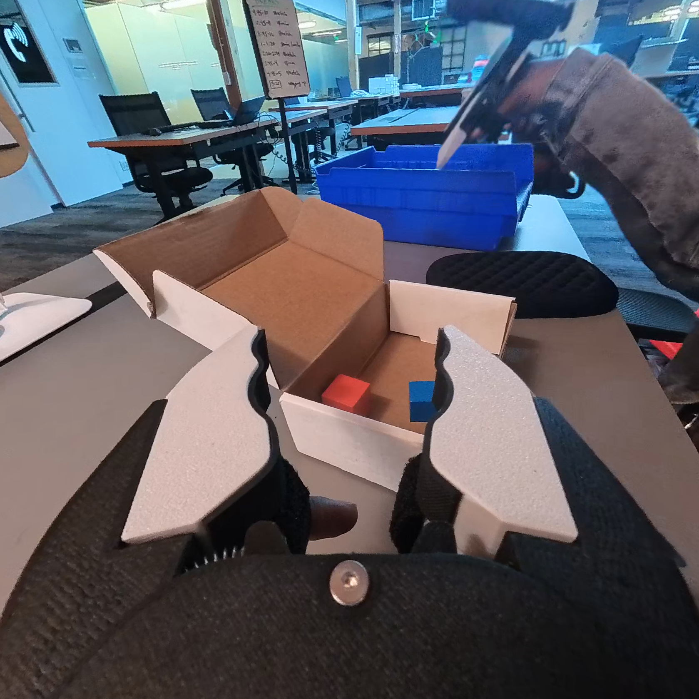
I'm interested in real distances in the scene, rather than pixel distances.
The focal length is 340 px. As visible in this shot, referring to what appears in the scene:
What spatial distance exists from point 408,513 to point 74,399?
0.286m

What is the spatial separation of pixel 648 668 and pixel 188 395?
0.100m

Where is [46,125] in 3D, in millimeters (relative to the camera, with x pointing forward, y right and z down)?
(3849, -3405, -2528)

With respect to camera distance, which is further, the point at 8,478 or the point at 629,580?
the point at 8,478

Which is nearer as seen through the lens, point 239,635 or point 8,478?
point 239,635

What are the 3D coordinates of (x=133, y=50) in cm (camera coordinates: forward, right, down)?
(413.5, -261.3, -362.0)

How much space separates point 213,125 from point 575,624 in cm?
311.0

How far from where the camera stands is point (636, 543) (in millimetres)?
57

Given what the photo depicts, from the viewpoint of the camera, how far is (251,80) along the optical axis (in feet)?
15.319

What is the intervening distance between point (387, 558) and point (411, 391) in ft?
0.595

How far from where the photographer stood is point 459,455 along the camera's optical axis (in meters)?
0.073

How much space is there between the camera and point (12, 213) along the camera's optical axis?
3657mm

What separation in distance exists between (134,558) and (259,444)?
0.029 metres

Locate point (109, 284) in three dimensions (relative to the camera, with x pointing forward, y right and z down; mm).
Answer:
(471, -332, -90)

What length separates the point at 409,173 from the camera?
0.437m

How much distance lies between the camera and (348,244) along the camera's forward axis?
0.283m

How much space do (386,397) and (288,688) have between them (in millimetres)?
219

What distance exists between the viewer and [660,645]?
4.5cm

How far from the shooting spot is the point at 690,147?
0.329 m

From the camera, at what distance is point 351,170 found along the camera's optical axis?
1.545 ft
